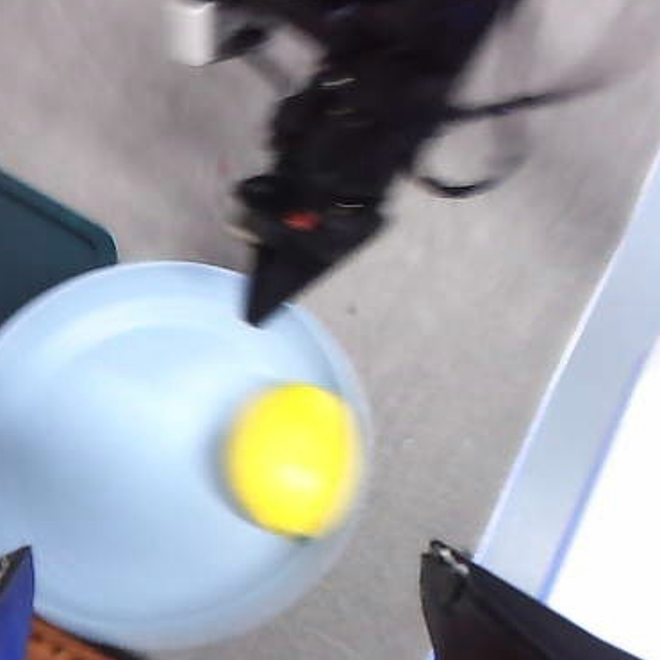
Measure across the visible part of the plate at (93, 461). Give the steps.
True size ≈ 22.1 cm
Edges: (111, 642), (201, 264)
Size in the image = √((201 - 111)² + (642 - 264)²) = 389 px
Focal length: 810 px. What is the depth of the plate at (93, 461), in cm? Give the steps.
Distance = focal length · true size / size in the image = 810 · 22.1 / 389 = 46.0 cm
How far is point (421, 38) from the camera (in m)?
0.312
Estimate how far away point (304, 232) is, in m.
0.375
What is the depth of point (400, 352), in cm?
50.3
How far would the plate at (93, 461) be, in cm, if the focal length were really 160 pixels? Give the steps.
Distance = focal length · true size / size in the image = 160 · 22.1 / 389 = 9.1 cm
